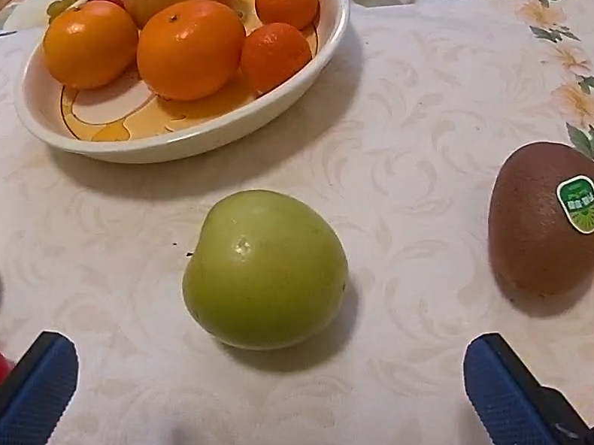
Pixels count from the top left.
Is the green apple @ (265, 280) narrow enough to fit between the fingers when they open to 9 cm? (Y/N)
Y

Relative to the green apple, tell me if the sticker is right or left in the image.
right

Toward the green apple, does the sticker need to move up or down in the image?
down

